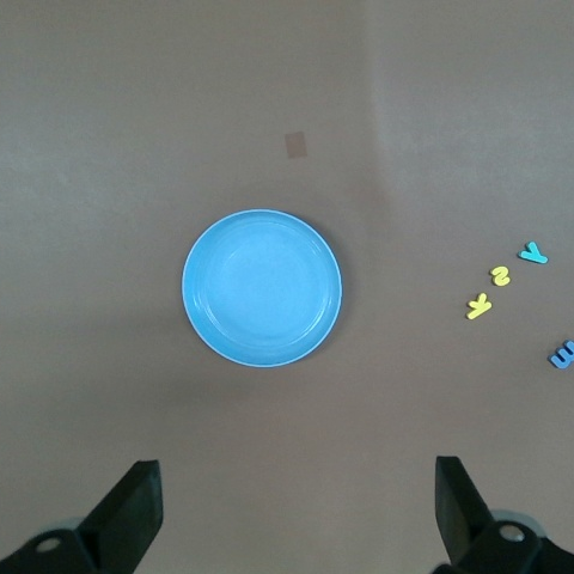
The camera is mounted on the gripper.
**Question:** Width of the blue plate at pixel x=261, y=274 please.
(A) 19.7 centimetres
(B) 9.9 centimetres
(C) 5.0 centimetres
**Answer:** A

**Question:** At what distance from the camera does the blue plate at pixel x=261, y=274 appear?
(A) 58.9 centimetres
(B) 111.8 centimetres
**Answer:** A

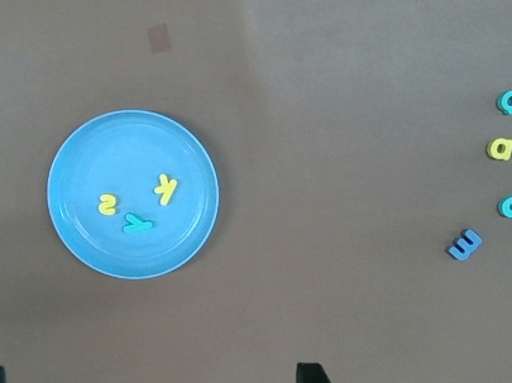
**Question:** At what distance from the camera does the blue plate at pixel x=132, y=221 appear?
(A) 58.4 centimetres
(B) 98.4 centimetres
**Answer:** A

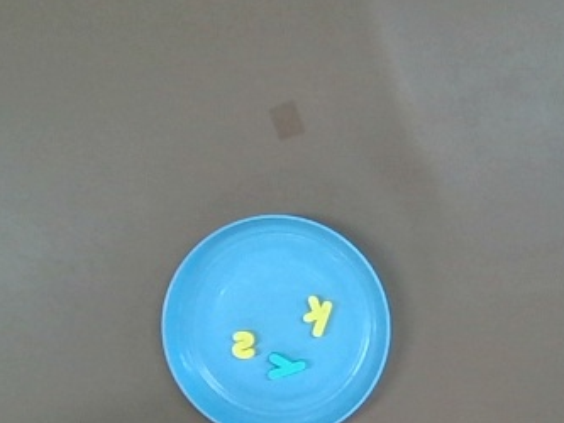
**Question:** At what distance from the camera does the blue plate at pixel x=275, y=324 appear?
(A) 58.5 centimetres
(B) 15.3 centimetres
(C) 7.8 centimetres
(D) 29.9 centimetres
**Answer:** A

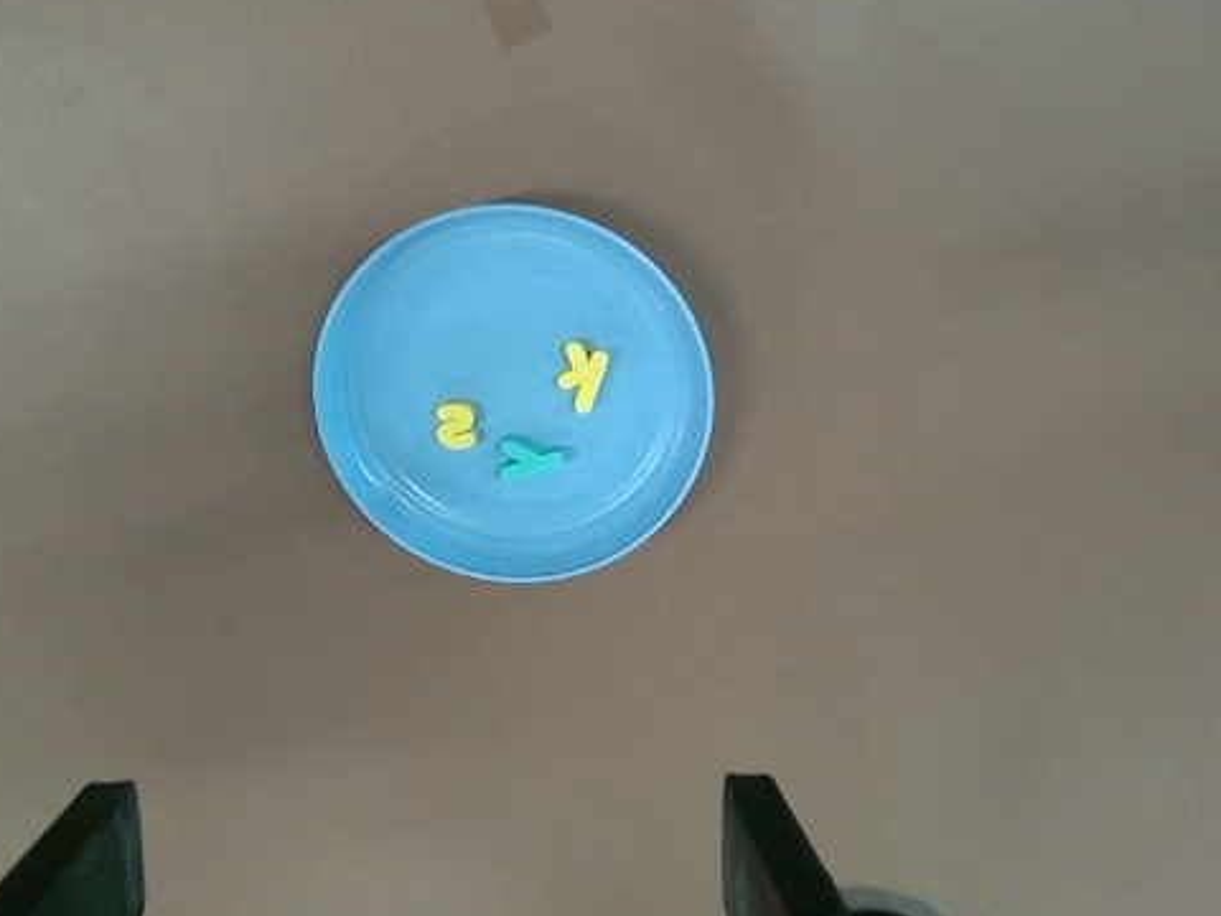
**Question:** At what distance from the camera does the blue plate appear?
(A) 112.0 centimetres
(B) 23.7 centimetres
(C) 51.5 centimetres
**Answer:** C

